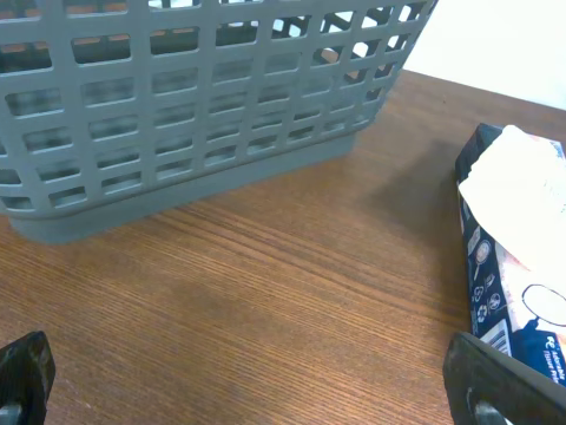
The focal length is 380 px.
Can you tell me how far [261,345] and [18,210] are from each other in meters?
0.17

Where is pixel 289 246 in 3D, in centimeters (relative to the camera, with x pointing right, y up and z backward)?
(0.4, -2.6, -29.8)

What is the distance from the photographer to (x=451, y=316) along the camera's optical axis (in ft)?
0.91

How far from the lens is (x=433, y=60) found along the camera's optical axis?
0.57 meters

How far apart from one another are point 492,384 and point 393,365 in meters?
0.18

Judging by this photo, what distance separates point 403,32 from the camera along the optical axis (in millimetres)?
294

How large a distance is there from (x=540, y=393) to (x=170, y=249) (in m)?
0.24

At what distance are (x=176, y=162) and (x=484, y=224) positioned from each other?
0.675 feet

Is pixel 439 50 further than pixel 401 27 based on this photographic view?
Yes

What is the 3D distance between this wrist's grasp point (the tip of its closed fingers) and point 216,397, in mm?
138

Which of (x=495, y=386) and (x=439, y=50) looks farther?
(x=439, y=50)

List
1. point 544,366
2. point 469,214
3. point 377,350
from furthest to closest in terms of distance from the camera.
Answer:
point 469,214, point 377,350, point 544,366

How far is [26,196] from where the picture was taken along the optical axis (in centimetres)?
21.1

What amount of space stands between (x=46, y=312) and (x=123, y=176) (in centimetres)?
9.8

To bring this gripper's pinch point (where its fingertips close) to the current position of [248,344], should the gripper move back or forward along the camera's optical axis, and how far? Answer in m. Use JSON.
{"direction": "forward", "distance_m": 0.142}

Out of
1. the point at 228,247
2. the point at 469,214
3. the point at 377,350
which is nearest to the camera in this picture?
the point at 377,350

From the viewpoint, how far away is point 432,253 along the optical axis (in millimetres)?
319

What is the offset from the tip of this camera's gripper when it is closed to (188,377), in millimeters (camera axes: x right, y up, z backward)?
(-46, -60, -121)

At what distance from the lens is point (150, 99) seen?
0.21m

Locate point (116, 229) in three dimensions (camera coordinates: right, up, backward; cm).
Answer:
(-12.7, -1.3, -28.0)

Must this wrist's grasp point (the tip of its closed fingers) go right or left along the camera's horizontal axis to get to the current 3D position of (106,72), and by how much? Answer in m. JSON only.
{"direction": "left", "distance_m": 0.079}

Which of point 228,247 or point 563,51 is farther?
point 563,51

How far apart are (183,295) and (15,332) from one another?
0.10 metres

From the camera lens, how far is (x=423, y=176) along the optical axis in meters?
0.39

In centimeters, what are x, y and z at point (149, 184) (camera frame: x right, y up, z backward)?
(-9.4, 1.9, -26.2)

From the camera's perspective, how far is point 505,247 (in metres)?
0.24

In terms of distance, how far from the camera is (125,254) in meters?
0.27
